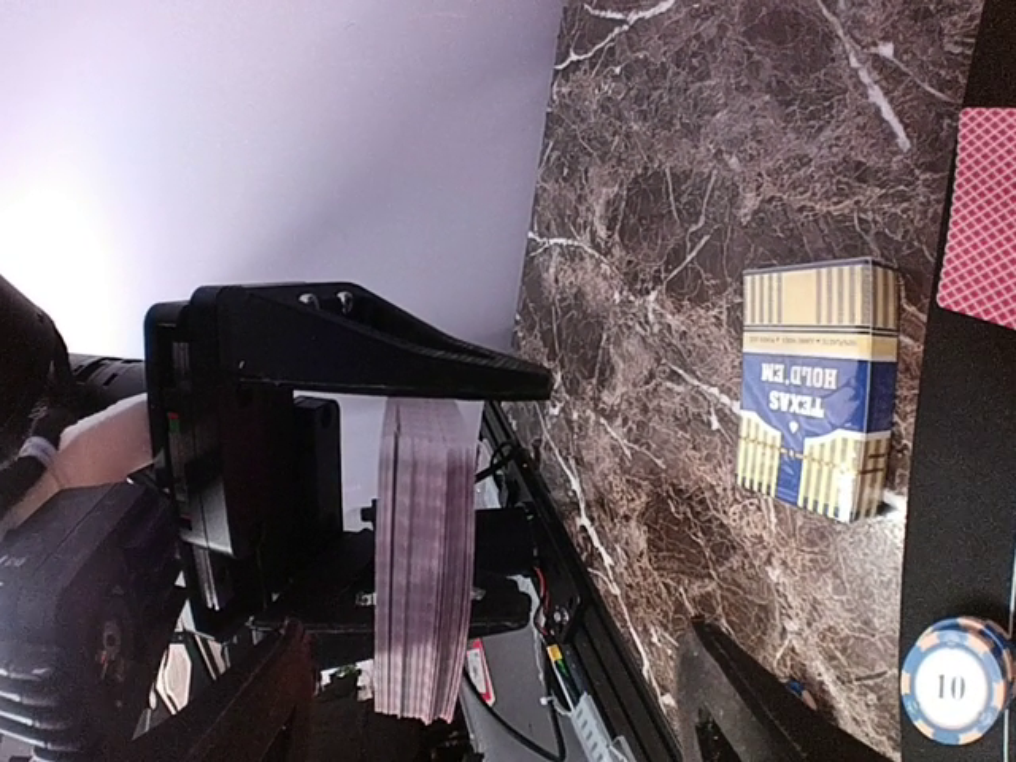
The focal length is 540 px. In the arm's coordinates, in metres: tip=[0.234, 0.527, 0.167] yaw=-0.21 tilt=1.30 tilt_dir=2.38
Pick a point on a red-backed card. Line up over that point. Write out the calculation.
Red-backed card: at (961, 294)
Going straight down, the gripper lands at: (495, 657)
Error right in the image ≈ 0.025 m
Error up in the image ≈ 0.078 m
Image right, in the arm's axes = (cos(yaw), sin(yaw)) = (cos(-0.21), sin(-0.21)) = (0.978, -0.208)
Image up, in the arm's axes = (-sin(yaw), cos(yaw)) = (0.208, 0.978)
Move = error right · image right + error up · image up = 0.025 · (0.978, -0.208) + 0.078 · (0.208, 0.978) = (0.041, 0.071) m
New position = tip + move = (0.234, 0.527) + (0.041, 0.071) = (0.275, 0.598) m
Distance to move = √(0.041² + 0.071²) = 0.082 m
Lined up already (within 0.02 m)? 0.082 ≥ 0.02, so no
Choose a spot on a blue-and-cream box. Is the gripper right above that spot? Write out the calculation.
Blue-and-cream box: at (819, 345)
Going straight down, the gripper lands at: (495, 657)
Error right in the image ≈ -0.032 m, after correcting for the viewing angle (in raw pixels, the point is right of the landing spot)
Error up in the image ≈ 0.070 m
Image right, in the arm's axes = (cos(yaw), sin(yaw)) = (cos(-0.21), sin(-0.21)) = (0.978, -0.208)
Image up, in the arm's axes = (-sin(yaw), cos(yaw)) = (0.208, 0.978)
Move = error right · image right + error up · image up = -0.032 · (0.978, -0.208) + 0.070 · (0.208, 0.978) = (-0.017, 0.075) m
New position = tip + move = (0.234, 0.527) + (-0.017, 0.075) = (0.217, 0.602) m
Distance to move = √((-0.017)² + 0.075²) = 0.077 m
Lined up (within 0.02 m)? 0.077 ≥ 0.02, so no
